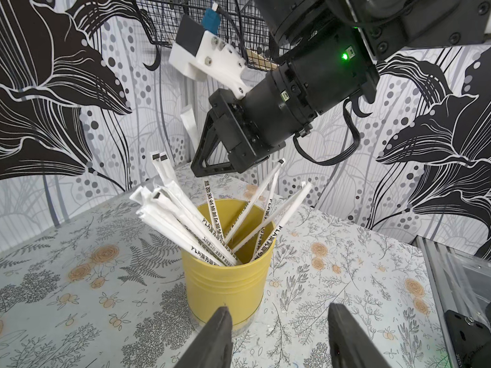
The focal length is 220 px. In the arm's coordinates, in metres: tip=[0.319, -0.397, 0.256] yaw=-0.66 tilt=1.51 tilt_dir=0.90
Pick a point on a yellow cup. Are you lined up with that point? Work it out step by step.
Yellow cup: pixel (226, 284)
Where the gripper would land if lowered straight down: below the picture
Gap right in the picture ≈ -0.034 m
Gap up in the picture ≈ 0.095 m
Picture right, in the arm's axes = (cos(yaw), sin(yaw)) = (cos(-0.66), sin(-0.66)) = (0.790, -0.613)
Picture up, in the arm's axes = (-sin(yaw), cos(yaw)) = (0.613, 0.790)
Move = gap right × picture right + gap up × picture up = -0.034 × (0.790, -0.613) + 0.095 × (0.613, 0.790) = (0.031, 0.096) m
Target = tip + move = (0.319, -0.397) + (0.031, 0.096) = (0.350, -0.301) m
Length of the move = √(0.031² + 0.096²) = 0.101 m
Lined up (within 0.02 m)? 0.101 ≥ 0.02, so no
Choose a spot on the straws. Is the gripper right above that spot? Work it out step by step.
Straws: pixel (183, 214)
Where the gripper would land if lowered straight down: below the picture
Gap right in the picture ≈ -0.088 m
Gap up in the picture ≈ 0.123 m
Picture right, in the arm's axes = (cos(yaw), sin(yaw)) = (cos(-0.66), sin(-0.66)) = (0.790, -0.613)
Picture up, in the arm's axes = (-sin(yaw), cos(yaw)) = (0.613, 0.790)
Move = gap right × picture right + gap up × picture up = -0.088 × (0.790, -0.613) + 0.123 × (0.613, 0.790) = (0.006, 0.151) m
Target = tip + move = (0.319, -0.397) + (0.006, 0.151) = (0.325, -0.246) m
Length of the move = √(0.006² + 0.151²) = 0.151 m
Lined up (within 0.02 m)? 0.151 ≥ 0.02, so no
